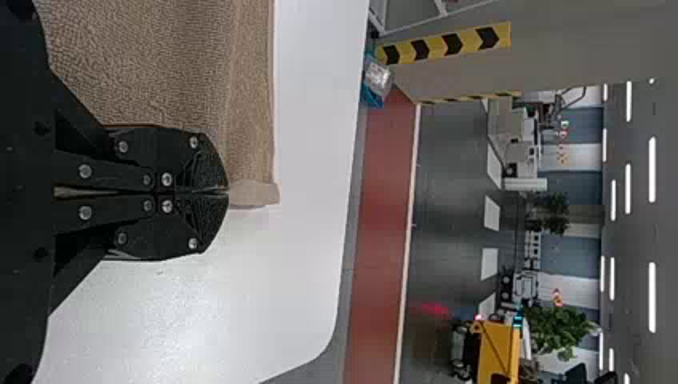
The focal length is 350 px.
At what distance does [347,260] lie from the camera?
2000 millimetres

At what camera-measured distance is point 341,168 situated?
39.7 centimetres

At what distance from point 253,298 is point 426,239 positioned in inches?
124.33

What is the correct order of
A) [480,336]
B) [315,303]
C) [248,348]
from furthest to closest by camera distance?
[480,336], [315,303], [248,348]

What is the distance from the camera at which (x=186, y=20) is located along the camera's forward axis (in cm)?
22.7

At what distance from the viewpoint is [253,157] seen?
276 mm

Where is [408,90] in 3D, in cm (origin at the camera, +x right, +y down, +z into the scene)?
(48.1, -74.9, 259.4)

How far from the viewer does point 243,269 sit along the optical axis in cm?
27.9

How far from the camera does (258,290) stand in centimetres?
29.3

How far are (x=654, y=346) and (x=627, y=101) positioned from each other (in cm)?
594.5

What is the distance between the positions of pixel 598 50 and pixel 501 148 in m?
5.666

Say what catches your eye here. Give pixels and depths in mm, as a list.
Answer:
- towel (160, 64): 218 mm

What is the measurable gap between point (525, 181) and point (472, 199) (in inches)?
147.49

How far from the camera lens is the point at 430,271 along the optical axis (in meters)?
3.473

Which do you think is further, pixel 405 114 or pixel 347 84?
pixel 405 114

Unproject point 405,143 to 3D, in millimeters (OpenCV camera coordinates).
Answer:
(485, -376, 2760)

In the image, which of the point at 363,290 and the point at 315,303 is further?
the point at 363,290

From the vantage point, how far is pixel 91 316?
18.7 cm
